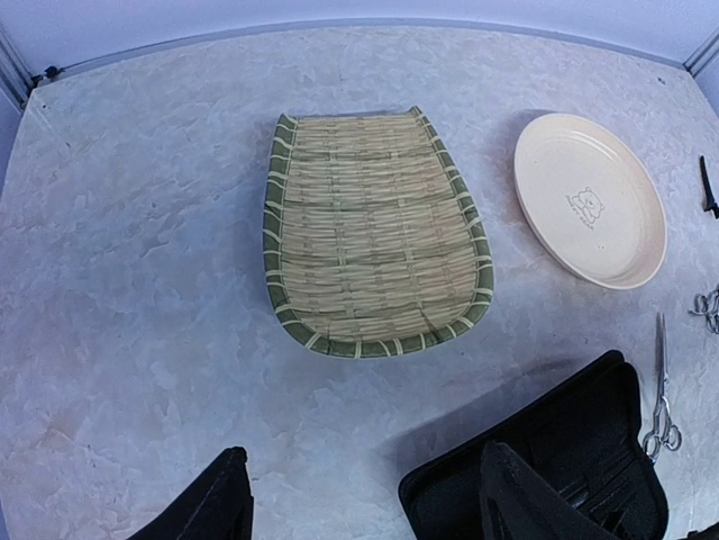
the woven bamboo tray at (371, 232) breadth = 16.7 cm
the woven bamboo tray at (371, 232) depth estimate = 32.0 cm
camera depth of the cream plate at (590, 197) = 36.6 cm
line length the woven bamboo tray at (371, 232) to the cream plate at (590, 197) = 24.3 cm
